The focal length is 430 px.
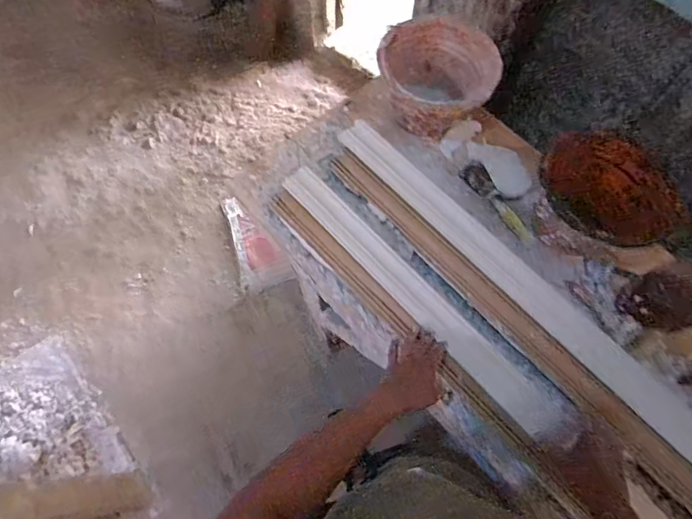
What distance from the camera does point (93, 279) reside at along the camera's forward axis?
180.0 centimetres

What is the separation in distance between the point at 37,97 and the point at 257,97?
116.4 centimetres

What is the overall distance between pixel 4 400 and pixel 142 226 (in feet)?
2.607

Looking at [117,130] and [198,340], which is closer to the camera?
[198,340]

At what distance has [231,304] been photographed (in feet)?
5.731

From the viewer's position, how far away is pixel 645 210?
3.043ft

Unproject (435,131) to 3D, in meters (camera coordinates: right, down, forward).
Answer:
(0.209, -0.297, 1.006)

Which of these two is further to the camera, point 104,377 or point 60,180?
point 60,180

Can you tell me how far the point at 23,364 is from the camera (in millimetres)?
1639

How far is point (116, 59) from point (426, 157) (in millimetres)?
2148

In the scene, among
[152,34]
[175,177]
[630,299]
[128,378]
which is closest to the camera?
[630,299]

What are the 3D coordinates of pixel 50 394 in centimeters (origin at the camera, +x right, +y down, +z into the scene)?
(-107.9, 49.3, 157.6)

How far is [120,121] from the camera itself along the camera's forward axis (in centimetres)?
214.5

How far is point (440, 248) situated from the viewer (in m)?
0.867

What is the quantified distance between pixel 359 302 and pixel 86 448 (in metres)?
1.280

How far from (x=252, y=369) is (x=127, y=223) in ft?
2.692

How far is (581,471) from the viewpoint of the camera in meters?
0.734

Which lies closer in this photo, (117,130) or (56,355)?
(56,355)

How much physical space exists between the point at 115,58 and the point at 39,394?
177.6 centimetres

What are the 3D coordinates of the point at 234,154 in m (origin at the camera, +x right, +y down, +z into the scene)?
(-0.519, -0.489, 2.020)

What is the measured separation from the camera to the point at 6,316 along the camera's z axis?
1.717 m

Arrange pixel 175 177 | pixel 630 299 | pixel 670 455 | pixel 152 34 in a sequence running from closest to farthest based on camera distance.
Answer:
1. pixel 670 455
2. pixel 630 299
3. pixel 175 177
4. pixel 152 34

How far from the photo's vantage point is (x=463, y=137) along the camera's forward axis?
1024mm
